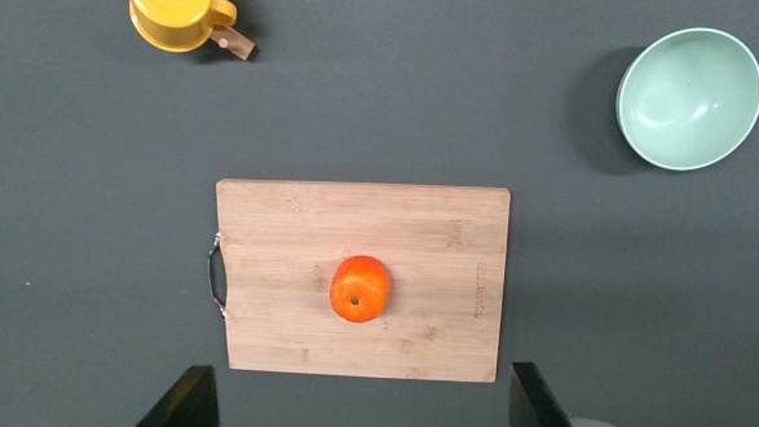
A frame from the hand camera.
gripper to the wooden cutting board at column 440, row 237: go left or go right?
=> Right, judging by the image.
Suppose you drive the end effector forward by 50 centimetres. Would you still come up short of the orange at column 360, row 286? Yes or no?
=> no
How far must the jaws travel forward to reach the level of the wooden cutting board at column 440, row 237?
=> Approximately 40.2 centimetres.
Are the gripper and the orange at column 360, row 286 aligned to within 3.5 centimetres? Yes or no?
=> no
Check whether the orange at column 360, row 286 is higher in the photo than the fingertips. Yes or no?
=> Yes.
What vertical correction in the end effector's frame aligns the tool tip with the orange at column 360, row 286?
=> Move 5.3 centimetres down.
